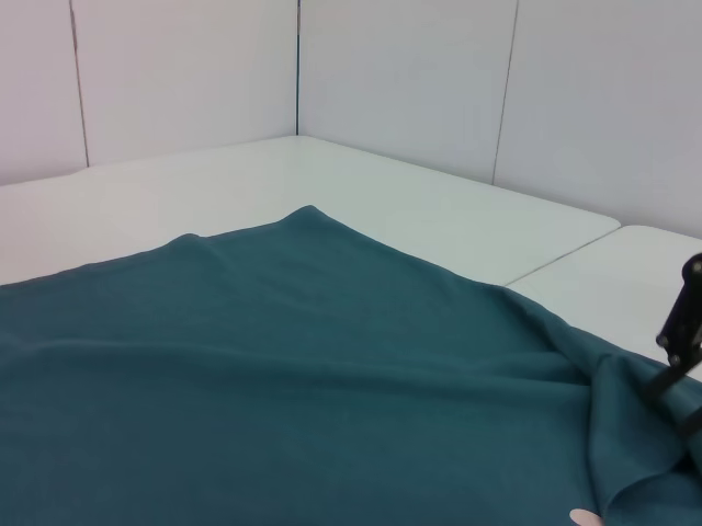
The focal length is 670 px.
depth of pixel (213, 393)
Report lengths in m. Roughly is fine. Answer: around 0.43 meters
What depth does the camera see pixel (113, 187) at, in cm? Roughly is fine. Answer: around 84 centimeters
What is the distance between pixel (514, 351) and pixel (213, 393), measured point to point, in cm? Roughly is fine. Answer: around 22 centimeters
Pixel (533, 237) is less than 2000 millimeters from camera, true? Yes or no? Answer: yes
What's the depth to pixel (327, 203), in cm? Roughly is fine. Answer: around 83 centimeters
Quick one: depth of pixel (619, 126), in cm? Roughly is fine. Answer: around 81 centimeters
